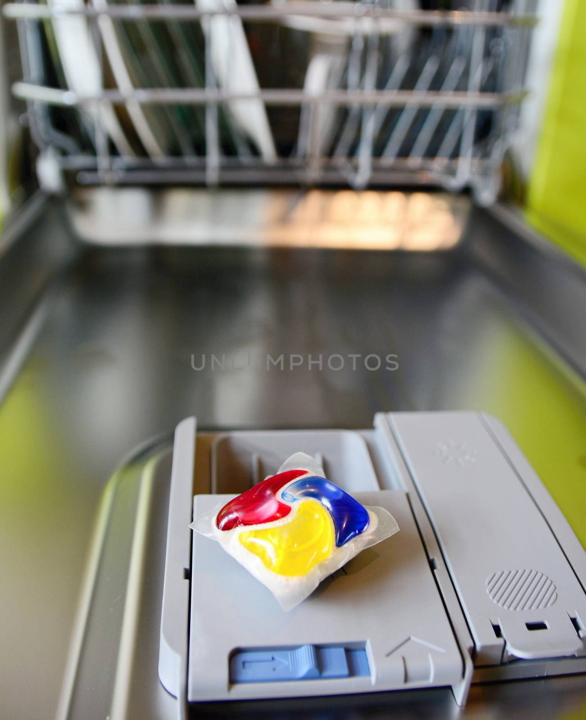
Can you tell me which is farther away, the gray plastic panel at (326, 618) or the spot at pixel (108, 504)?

The spot at pixel (108, 504)

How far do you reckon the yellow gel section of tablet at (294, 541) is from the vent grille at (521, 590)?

6.5 centimetres

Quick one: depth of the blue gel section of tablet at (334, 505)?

28.2 centimetres

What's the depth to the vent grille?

28.1 centimetres

